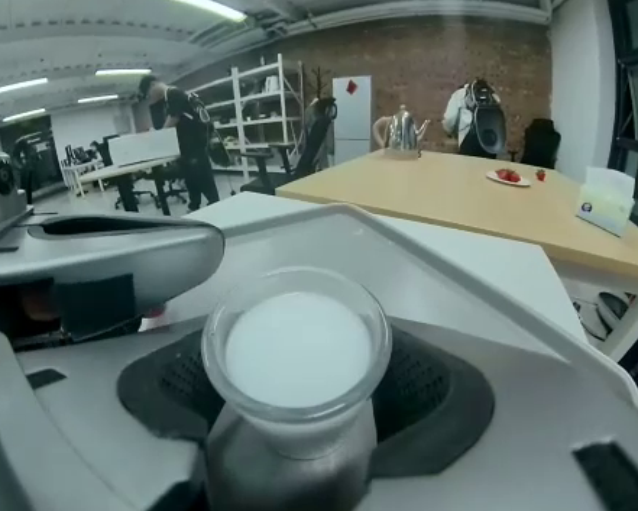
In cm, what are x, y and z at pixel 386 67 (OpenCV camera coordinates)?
(105.4, -264.3, 238.1)

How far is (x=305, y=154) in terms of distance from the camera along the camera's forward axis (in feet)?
4.808

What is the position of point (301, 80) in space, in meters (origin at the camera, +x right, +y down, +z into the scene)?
(-0.252, -2.889, 2.907)

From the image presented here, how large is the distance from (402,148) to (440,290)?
87.6 centimetres

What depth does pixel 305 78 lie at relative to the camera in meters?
2.898

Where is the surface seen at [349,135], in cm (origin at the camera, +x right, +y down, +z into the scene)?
(43.9, -161.4, 267.6)

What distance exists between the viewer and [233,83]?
2782mm

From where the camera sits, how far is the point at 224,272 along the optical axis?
0.211m

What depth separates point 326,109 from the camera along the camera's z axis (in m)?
1.337

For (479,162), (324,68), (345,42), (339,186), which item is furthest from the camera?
(324,68)

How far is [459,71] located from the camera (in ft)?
6.723

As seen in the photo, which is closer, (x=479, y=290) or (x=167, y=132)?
(x=479, y=290)

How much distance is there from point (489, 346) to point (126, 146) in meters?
2.291

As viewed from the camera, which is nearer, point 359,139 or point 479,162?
point 479,162

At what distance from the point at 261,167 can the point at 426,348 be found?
153.6 centimetres

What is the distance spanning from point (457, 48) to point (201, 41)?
4.218 metres

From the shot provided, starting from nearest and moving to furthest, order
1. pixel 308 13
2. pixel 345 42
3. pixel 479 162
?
1. pixel 479 162
2. pixel 308 13
3. pixel 345 42

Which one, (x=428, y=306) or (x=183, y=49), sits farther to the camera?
(x=183, y=49)

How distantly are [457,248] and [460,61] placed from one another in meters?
3.497

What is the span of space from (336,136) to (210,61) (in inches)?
139.60

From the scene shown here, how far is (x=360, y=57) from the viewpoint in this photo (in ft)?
7.911

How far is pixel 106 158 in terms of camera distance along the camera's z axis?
2343mm

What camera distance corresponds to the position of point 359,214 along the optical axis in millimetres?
304
